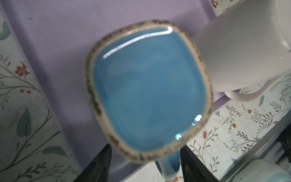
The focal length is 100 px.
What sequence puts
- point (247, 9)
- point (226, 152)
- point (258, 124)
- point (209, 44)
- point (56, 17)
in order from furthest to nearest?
point (258, 124)
point (226, 152)
point (56, 17)
point (209, 44)
point (247, 9)

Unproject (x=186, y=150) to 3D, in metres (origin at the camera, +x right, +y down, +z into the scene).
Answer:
(0.033, 0.045, 0.083)

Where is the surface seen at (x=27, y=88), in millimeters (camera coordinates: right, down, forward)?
(-139, -3, 120)

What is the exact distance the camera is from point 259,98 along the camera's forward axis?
19.7cm

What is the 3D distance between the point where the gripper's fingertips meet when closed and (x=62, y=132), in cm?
9.1

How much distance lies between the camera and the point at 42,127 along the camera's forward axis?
0.12 metres

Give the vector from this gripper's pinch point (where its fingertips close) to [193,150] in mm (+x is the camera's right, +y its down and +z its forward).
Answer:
(75, 35, 63)

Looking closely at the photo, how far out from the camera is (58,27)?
0.426 feet

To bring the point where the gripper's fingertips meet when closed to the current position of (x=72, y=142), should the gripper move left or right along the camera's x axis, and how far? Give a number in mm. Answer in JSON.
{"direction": "left", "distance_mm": 82}

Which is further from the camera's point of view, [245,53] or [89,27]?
[89,27]

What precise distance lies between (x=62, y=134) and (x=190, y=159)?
0.13m

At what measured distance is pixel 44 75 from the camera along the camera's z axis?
0.12m

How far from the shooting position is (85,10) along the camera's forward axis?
0.14 meters

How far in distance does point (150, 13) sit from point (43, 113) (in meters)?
0.19

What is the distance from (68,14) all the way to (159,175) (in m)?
0.24

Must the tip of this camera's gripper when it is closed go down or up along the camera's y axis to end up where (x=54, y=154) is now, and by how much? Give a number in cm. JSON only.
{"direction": "down", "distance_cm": 1.8}

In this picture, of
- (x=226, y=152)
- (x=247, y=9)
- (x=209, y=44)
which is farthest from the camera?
(x=226, y=152)

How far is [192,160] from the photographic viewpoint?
0.238 feet

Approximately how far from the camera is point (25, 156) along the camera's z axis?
0.11 m

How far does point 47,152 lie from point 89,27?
0.500ft

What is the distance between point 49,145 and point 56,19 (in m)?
0.14

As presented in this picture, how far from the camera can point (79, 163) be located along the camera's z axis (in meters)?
0.11

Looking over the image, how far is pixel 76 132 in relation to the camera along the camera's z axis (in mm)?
122

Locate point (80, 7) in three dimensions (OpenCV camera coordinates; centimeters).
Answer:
(-8.9, -10.6, 13.8)

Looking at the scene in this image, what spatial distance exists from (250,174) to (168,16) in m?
0.26

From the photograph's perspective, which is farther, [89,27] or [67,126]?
[89,27]

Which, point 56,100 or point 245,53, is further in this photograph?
point 56,100
